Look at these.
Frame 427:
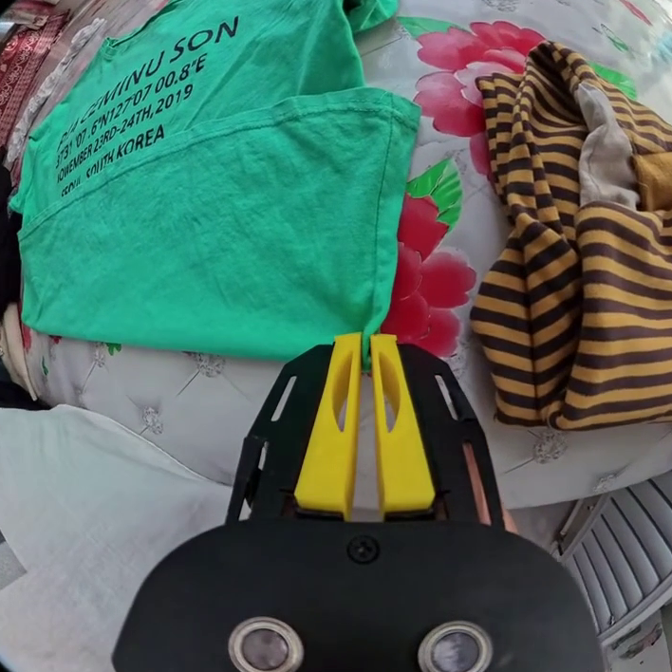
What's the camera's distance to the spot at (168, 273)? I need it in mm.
Depth: 201 millimeters.
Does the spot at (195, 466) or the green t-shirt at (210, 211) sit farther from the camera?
The spot at (195, 466).
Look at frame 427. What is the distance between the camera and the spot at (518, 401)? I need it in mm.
Roughly 127 millimeters.
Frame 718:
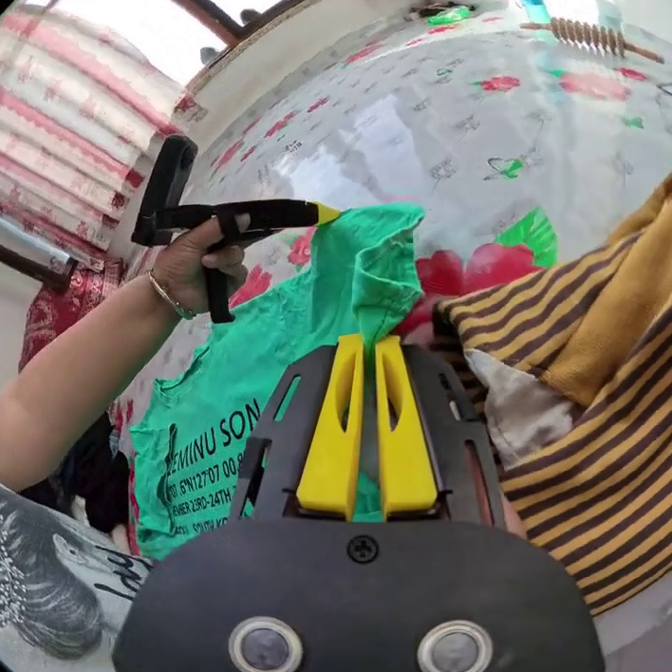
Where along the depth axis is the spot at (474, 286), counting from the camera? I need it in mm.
The camera is 224 millimeters from the spot at (474, 286).
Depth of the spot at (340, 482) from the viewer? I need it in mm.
63 millimeters from the camera.
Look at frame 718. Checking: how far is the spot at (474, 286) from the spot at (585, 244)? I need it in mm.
Close to 118 millimeters.
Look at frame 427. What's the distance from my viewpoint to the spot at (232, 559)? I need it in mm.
Somewhere near 41 millimeters.
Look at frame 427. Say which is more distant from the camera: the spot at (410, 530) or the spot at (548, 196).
Probably the spot at (548, 196).
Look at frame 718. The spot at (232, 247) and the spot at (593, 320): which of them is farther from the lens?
The spot at (232, 247) is the more distant one.
